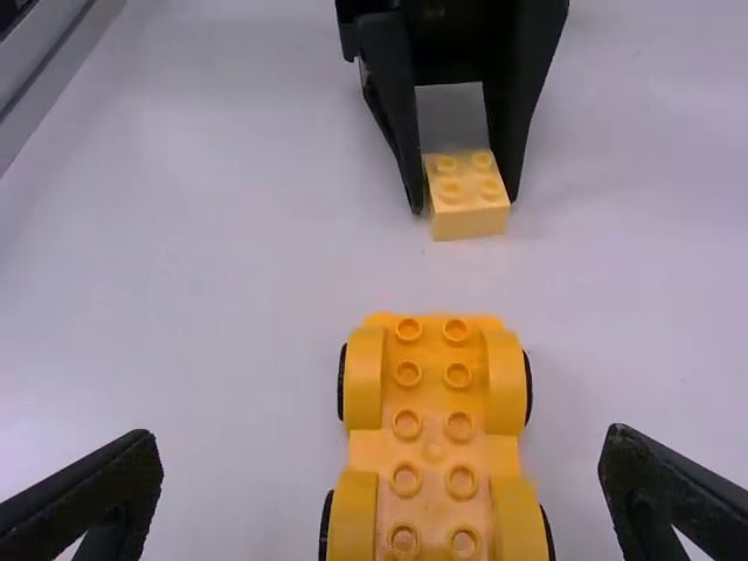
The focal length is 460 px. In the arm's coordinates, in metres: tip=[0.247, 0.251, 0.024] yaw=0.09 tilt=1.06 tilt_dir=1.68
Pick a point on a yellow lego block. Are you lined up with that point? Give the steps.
Yellow lego block: at (471, 203)
Spot straight below the gripper: (385, 491)
Offset right in the image ≈ 0.037 m
Offset up in the image ≈ 0.111 m
Image right, in the arm's axes = (cos(yaw), sin(yaw)) = (cos(0.09), sin(0.09)) = (0.996, 0.090)
Image up, in the arm's axes = (-sin(yaw), cos(yaw)) = (-0.090, 0.996)
Move = offset right × image right + offset up × image up = 0.037 × (0.996, 0.090) + 0.111 × (-0.090, 0.996) = (0.027, 0.114) m
New position = tip + move = (0.247, 0.251) + (0.027, 0.114) = (0.274, 0.365) m
Distance to move = √(0.027² + 0.114²) = 0.117 m
Lined up (within 0.02 m)? 0.117 ≥ 0.02, so no
